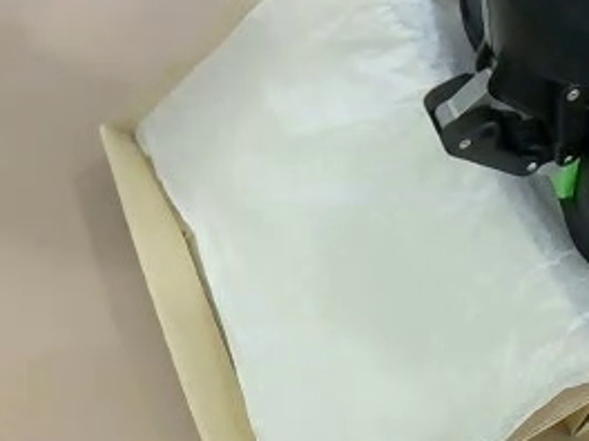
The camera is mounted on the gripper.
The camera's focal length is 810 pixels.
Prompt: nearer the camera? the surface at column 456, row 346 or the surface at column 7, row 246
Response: The surface at column 456, row 346

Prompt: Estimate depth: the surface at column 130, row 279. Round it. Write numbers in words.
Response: Fifty-six centimetres

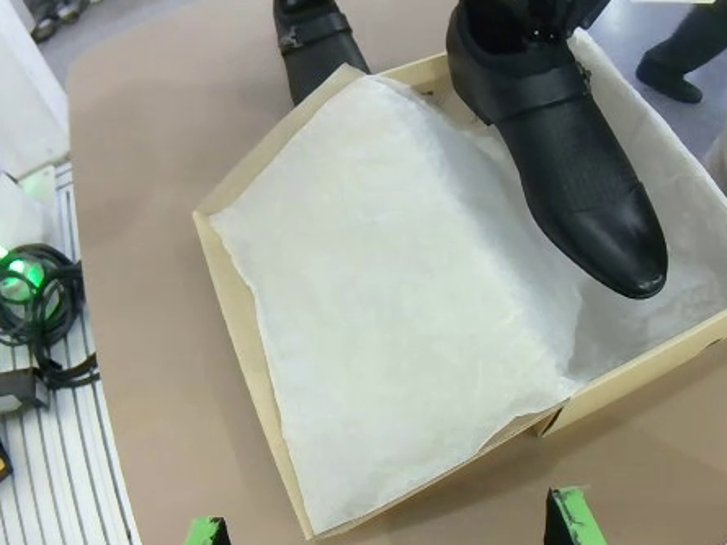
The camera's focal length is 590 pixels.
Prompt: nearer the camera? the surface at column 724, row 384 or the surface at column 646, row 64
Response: The surface at column 724, row 384

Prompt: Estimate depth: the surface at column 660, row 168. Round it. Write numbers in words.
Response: Forty-eight centimetres

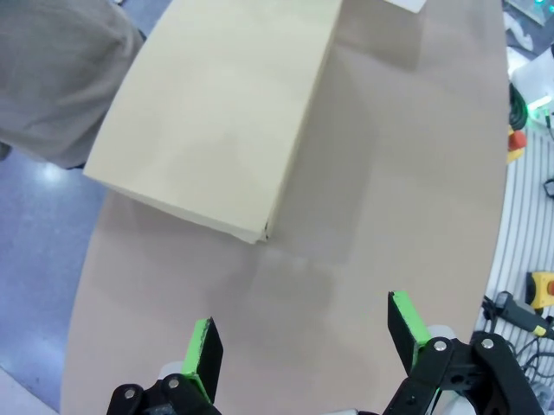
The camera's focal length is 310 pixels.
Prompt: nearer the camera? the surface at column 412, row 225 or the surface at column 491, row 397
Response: The surface at column 491, row 397

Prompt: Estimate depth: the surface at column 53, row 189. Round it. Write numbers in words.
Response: One hundred thirty-six centimetres

